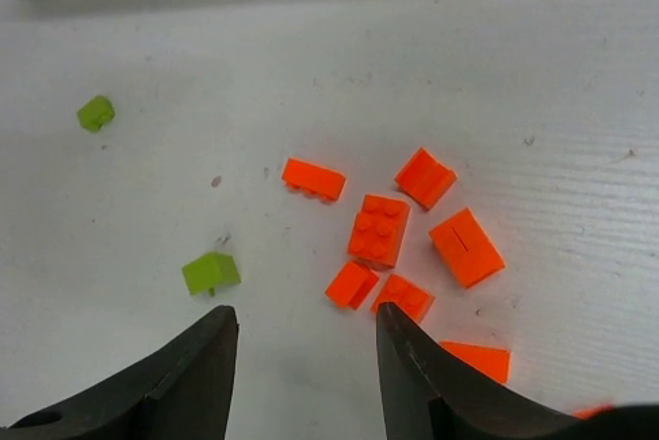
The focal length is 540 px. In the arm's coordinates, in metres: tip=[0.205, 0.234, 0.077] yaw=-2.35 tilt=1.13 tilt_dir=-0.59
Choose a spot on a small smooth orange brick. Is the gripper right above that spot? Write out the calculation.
Small smooth orange brick: at (356, 279)
Where the gripper would land: (370, 327)
Offset right in the image: about -0.001 m
Offset up in the image: about 0.016 m
Image right, in the arm's axes = (cos(yaw), sin(yaw)) = (cos(-2.35), sin(-2.35)) = (-0.703, -0.711)
Image up, in the arm's axes = (-sin(yaw), cos(yaw)) = (0.711, -0.703)
Move = offset right * image right + offset up * image up = -0.001 * (-0.703, -0.711) + 0.016 * (0.711, -0.703) = (0.012, -0.011) m
New position = tip + move = (0.205, 0.234) + (0.012, -0.011) = (0.217, 0.223) m
Length of the move = sqrt(0.012^2 + (-0.011)^2) = 0.016 m
Lined up (within 0.02 m)? 0.016 < 0.02, so yes
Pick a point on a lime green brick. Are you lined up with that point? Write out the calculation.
Lime green brick: at (209, 272)
Where the gripper would land: (370, 327)
Offset right in the image: about -0.062 m
Offset up in the image: about 0.023 m
Image right, in the arm's axes = (cos(yaw), sin(yaw)) = (cos(-2.35), sin(-2.35)) = (-0.703, -0.711)
Image up, in the arm's axes = (-sin(yaw), cos(yaw)) = (0.711, -0.703)
Move = offset right * image right + offset up * image up = -0.062 * (-0.703, -0.711) + 0.023 * (0.711, -0.703) = (0.060, 0.028) m
New position = tip + move = (0.205, 0.234) + (0.060, 0.028) = (0.265, 0.262) m
Length of the move = sqrt(0.060^2 + 0.028^2) = 0.066 m
Lined up (within 0.02 m)? 0.066 >= 0.02, so no
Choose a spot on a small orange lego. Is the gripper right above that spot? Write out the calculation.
Small orange lego: at (425, 180)
Where the gripper would land: (370, 327)
Offset right in the image: about 0.025 m
Offset up in the image: about 0.053 m
Image right, in the arm's axes = (cos(yaw), sin(yaw)) = (cos(-2.35), sin(-2.35)) = (-0.703, -0.711)
Image up, in the arm's axes = (-sin(yaw), cos(yaw)) = (0.711, -0.703)
Move = offset right * image right + offset up * image up = 0.025 * (-0.703, -0.711) + 0.053 * (0.711, -0.703) = (0.020, -0.055) m
New position = tip + move = (0.205, 0.234) + (0.020, -0.055) = (0.225, 0.179) m
Length of the move = sqrt(0.020^2 + (-0.055)^2) = 0.059 m
Lined up (within 0.02 m)? 0.059 >= 0.02, so no
